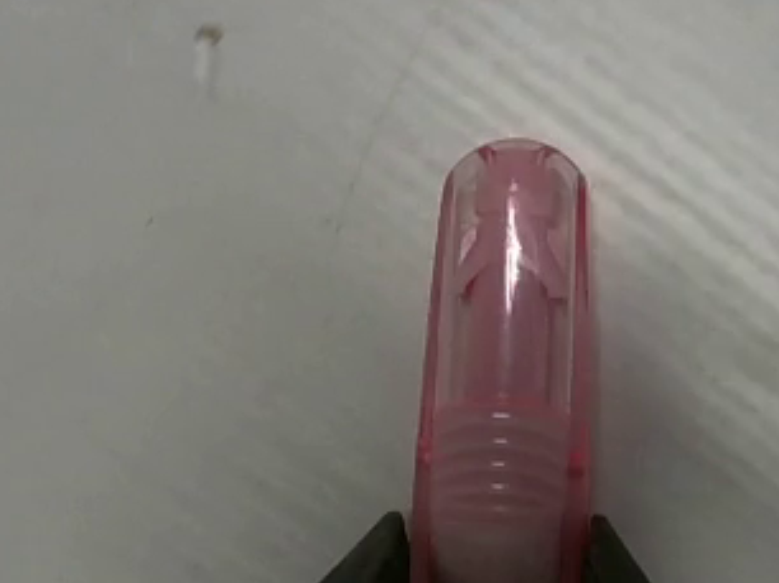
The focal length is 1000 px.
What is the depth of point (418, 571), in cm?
14.1
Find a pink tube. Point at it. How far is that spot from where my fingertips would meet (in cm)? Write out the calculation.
Where the fingertips would meet: at (498, 538), depth ≈ 14.9 cm
Pink tube: at (502, 449), depth ≈ 13.6 cm
Forward = object depth − fingertip depth = 13.6 − 14.9 = -1.3 cm
Right of the fingertips ≈ 0.1 cm
Down from the fingertips ≈ -1.4 cm
Total distance = √(forward² + right² + down²) = √((-1.3)² + 0.1² + (-1.4)²) = 1.9 cm
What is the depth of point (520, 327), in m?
0.14
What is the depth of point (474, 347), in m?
0.14
